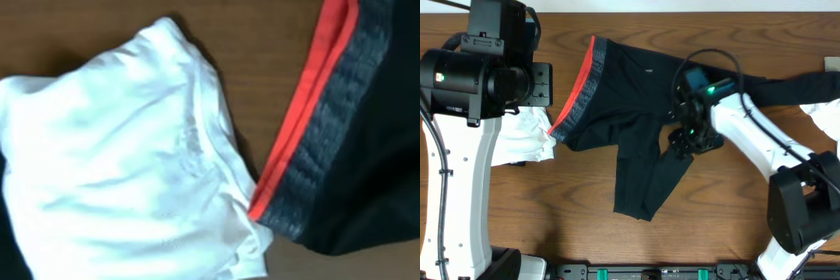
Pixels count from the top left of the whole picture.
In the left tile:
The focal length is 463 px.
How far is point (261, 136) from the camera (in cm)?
43.8
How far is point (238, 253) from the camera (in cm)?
40.3
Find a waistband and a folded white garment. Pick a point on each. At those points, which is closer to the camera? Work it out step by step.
Waistband: at (326, 105), depth: about 42.6 cm
Folded white garment: at (121, 177), depth: about 37.2 cm
Comparison: 37.2 < 42.6
Closer: folded white garment
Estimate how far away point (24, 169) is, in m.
0.359
